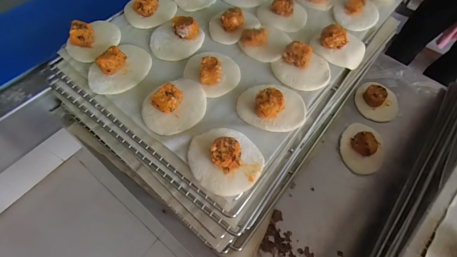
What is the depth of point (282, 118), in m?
0.355
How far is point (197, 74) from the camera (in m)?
0.383
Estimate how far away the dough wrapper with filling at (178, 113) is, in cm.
36.3
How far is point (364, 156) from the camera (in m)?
0.438
